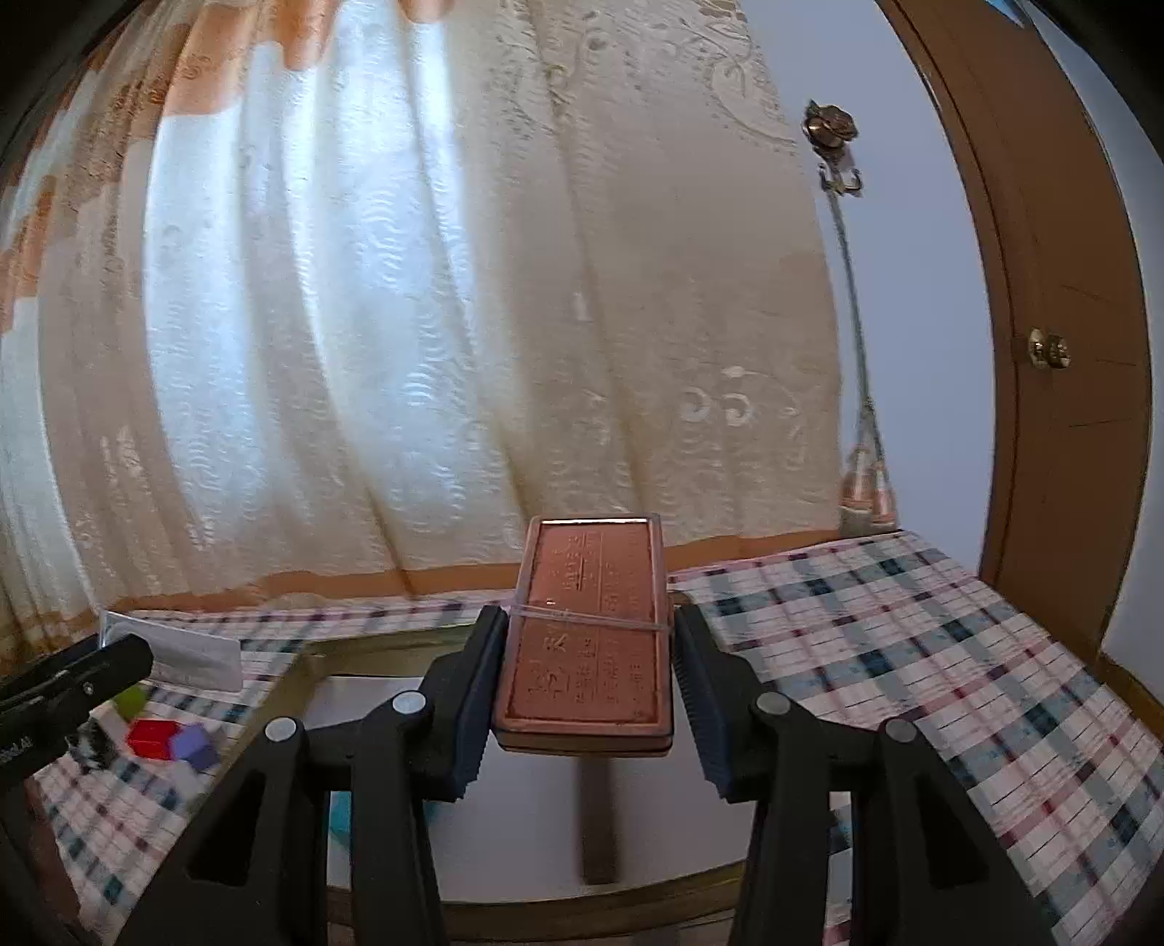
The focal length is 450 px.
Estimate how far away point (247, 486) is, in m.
0.420
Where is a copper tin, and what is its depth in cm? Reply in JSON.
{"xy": [586, 641], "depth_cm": 10.8}
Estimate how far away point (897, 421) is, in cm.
42.3
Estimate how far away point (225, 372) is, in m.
0.382
